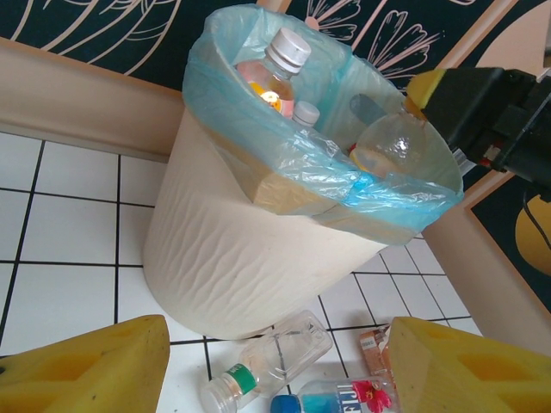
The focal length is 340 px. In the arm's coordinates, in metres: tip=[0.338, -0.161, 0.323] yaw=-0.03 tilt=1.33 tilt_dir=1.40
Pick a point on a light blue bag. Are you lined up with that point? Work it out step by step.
Light blue bag: at (389, 210)
Where the gripper would land, going straight down: below the picture
Gap right in the picture ≈ 0.096 m
Gap up in the picture ≈ 0.118 m
Picture right, in the arm's axes = (cos(yaw), sin(yaw)) = (cos(-0.03), sin(-0.03)) = (1.000, -0.030)
Picture up, in the arm's axes = (-sin(yaw), cos(yaw)) = (0.030, 1.000)
Move = gap right × picture right + gap up × picture up = 0.096 × (1.000, -0.030) + 0.118 × (0.030, 1.000) = (0.100, 0.115) m
New position = tip + move = (0.338, -0.161) + (0.100, 0.115) = (0.438, -0.046) m
Length of the move = √(0.100² + 0.115²) = 0.152 m
Lined up (within 0.02 m)? 0.152 ≥ 0.02, so no
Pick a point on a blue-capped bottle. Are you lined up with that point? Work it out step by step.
Blue-capped bottle: at (370, 395)
Where the gripper would land, going straight down: below the picture
Gap right in the picture ≈ 0.267 m
Gap up in the picture ≈ 0.100 m
Picture right, in the arm's axes = (cos(yaw), sin(yaw)) = (cos(-0.03), sin(-0.03)) = (1.000, -0.030)
Picture up, in the arm's axes = (-sin(yaw), cos(yaw)) = (0.030, 1.000)
Move = gap right × picture right + gap up × picture up = 0.267 × (1.000, -0.030) + 0.100 × (0.030, 1.000) = (0.270, 0.092) m
New position = tip + move = (0.338, -0.161) + (0.270, 0.092) = (0.608, -0.069) m
Length of the move = √(0.270² + 0.092²) = 0.285 m
Lined up (within 0.02 m)? 0.285 ≥ 0.02, so no
